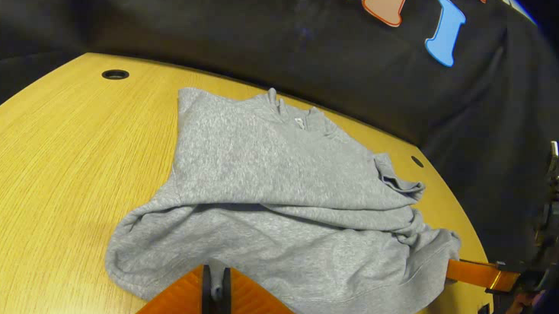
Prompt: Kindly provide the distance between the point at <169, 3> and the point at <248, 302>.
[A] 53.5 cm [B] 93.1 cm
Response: A

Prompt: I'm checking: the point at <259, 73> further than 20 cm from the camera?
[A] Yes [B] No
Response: A

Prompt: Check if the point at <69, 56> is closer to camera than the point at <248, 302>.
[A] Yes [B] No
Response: B

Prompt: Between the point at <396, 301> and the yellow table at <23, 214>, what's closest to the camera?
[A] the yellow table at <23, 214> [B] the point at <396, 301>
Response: A

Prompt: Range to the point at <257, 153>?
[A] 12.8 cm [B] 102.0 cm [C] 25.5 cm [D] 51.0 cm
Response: C

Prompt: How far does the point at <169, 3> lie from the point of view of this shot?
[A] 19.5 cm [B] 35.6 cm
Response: B

